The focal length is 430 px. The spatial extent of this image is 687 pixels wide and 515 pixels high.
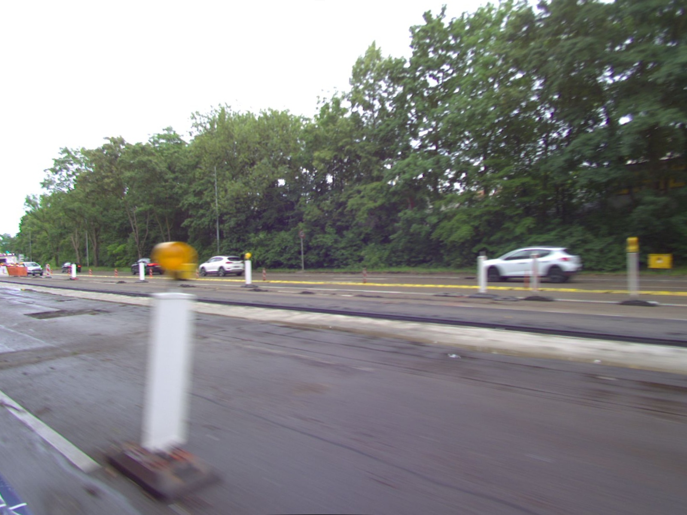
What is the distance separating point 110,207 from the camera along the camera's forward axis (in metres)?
67.2

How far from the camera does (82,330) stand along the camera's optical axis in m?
9.34

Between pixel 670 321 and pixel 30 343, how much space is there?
11694mm

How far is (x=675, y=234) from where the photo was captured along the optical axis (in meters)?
22.2

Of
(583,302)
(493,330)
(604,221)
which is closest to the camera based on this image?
(493,330)

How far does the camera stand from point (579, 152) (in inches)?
793

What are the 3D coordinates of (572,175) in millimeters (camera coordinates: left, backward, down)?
(-10710, -20625, -3734)

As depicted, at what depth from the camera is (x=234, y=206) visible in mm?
34696

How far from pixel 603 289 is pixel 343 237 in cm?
2123

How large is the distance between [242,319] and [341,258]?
67.4ft

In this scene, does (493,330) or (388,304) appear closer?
(493,330)

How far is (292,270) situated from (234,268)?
4.40 meters

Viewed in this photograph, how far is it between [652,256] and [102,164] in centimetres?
4977

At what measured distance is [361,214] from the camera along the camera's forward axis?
29.1 m

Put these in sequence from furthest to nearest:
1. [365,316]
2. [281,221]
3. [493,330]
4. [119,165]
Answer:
[119,165] > [281,221] > [365,316] > [493,330]

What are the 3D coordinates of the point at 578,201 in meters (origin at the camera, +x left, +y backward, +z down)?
(-14.44, -27.21, -3.36)

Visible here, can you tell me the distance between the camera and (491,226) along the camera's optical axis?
24536mm

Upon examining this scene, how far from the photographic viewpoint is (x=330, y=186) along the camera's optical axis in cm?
4081

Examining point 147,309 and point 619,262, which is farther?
point 619,262

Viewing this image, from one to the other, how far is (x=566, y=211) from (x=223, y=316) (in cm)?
2218

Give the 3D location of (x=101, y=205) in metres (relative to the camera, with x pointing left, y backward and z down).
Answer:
(35.90, -61.93, -7.45)

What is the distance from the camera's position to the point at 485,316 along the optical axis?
927 centimetres
